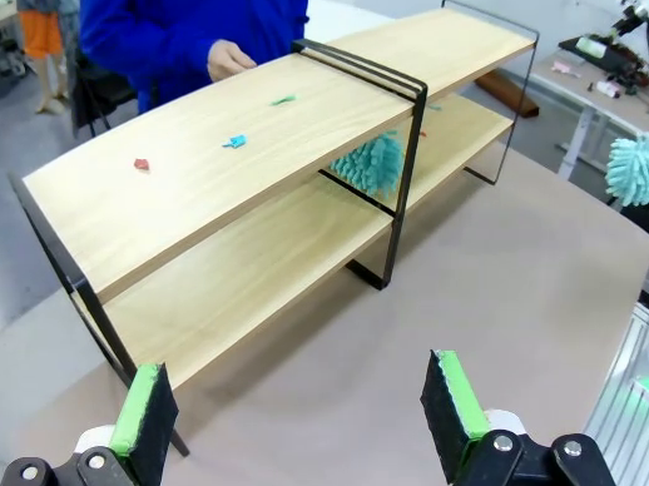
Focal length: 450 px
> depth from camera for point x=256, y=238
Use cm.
59.4 cm from the camera.
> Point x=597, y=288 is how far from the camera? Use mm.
764 mm, roughly.
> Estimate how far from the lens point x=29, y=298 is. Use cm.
I'd estimate 170.6 cm.
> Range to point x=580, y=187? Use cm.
Roughly 244.2 cm.
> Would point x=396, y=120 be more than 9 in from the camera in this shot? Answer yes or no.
yes
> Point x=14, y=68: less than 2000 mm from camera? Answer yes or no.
no
